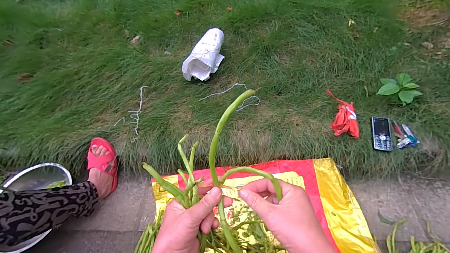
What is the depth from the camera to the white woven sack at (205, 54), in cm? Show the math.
Edge pixels: (222, 31), (188, 80)
Actual size parallel to the image plane ≈ 29.8 cm
Apparent size = √((222 − 188)² + (80 − 31)²) = 60 px
Focal length ≈ 200 px
Distance = focal length × actual size ÷ apparent size = 200 × 29.8 ÷ 60 = 99.3 cm
